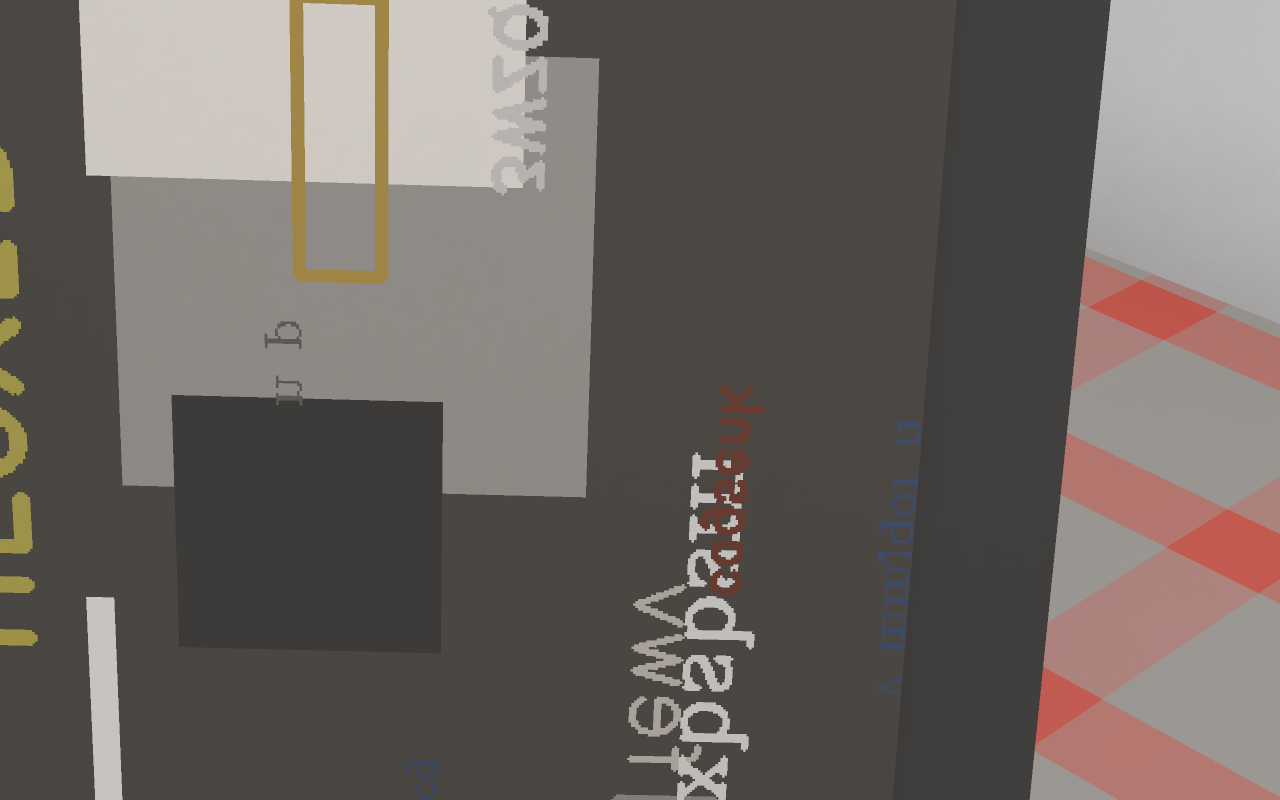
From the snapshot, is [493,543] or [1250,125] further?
[1250,125]

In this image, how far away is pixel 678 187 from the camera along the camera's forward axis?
14.7 centimetres

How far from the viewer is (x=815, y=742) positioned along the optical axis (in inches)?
6.30

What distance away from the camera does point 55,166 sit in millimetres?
146

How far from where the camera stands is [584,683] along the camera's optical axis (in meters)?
0.158

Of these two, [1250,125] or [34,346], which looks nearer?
[34,346]

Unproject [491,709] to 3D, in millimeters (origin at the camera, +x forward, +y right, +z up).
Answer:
(159, -9, -20)

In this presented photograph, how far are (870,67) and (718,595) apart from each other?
3.5cm

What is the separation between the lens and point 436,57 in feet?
0.473

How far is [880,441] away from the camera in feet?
0.501

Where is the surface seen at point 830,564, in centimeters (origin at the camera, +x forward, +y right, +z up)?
(15.6, 1.2, -1.0)

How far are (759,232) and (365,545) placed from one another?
0.031m

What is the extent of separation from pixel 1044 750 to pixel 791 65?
180 millimetres

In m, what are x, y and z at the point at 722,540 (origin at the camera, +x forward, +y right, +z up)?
(0.155, 0.005, -0.009)

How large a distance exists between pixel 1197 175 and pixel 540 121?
28.3 cm

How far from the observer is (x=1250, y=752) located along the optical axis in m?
0.309

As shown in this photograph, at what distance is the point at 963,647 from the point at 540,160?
0.042 m

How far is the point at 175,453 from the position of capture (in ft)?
0.500

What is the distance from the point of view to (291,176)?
0.146 metres
